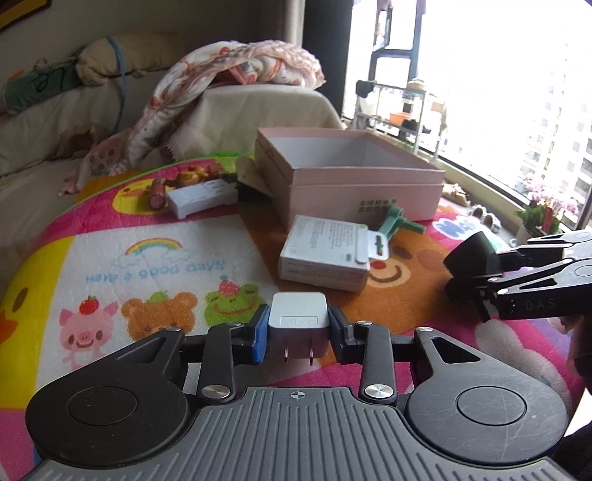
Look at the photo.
If I'm looking through this camera, how far away is the point at (x=508, y=222) (m)? Tell me briefly.
Answer: Depth: 1.559 m.
From where the camera is, is the point at (x=278, y=296) the more distant one compared to the point at (x=230, y=235)? Answer yes or no.
Answer: No
How much distance separates the camera from the point at (x=462, y=434) (m)? Tell me briefly.
Answer: About 0.041 m.
Need to know how much deeper the point at (x=373, y=11) is than the point at (x=118, y=218). I need it in m. Tell me briefly.
Answer: 1.877 m farther.
